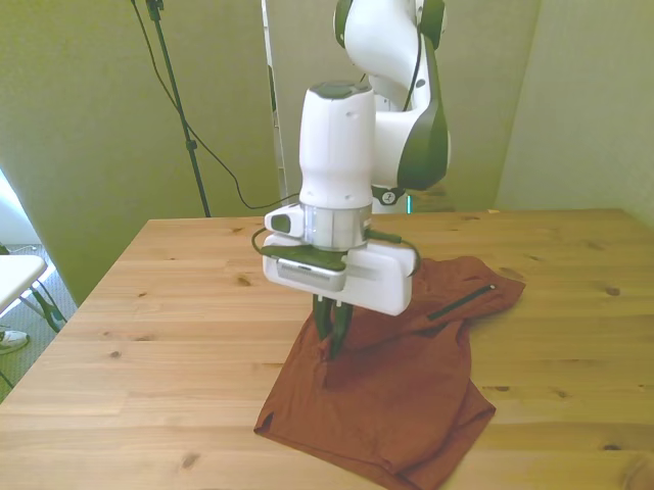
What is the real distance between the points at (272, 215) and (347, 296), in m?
0.135
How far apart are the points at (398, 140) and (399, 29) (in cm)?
20.3
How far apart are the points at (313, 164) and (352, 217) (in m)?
0.071
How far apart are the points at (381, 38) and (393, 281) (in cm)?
36.1
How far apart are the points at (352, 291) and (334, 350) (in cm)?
10.1
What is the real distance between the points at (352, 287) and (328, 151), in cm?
16.5
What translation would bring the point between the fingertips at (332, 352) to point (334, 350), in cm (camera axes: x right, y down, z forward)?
0.2, -0.7, -1.7
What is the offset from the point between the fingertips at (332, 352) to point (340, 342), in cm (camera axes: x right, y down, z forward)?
1.1, -1.9, -1.9
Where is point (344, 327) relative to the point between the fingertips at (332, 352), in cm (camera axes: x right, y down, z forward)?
1.6, -4.1, -2.8
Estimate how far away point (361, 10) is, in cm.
59.1
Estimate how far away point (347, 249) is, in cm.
47.2
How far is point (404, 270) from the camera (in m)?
0.448
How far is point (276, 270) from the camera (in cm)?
53.5
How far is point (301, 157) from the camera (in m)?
0.447
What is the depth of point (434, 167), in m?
0.485
